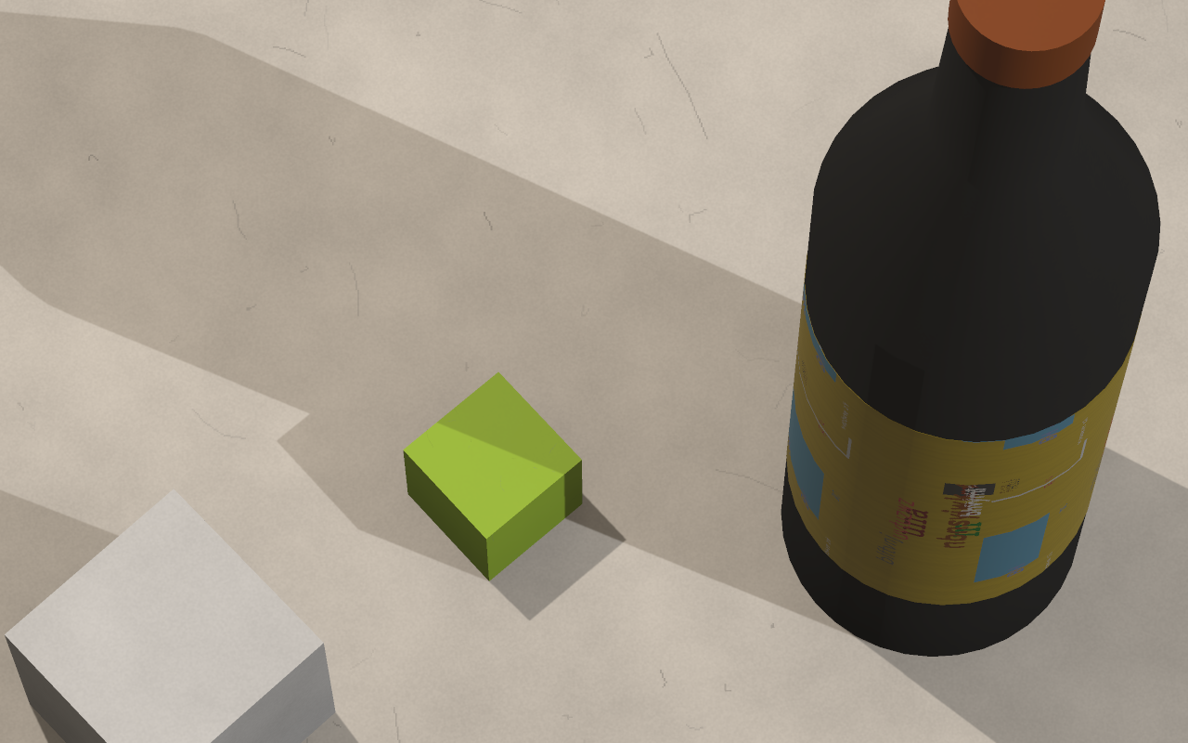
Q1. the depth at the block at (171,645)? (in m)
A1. 1.129

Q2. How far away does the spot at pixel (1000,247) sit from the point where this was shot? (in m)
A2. 0.985

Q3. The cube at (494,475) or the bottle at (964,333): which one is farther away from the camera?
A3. cube

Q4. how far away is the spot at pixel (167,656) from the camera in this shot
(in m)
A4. 1.128

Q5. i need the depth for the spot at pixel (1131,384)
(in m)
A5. 1.213

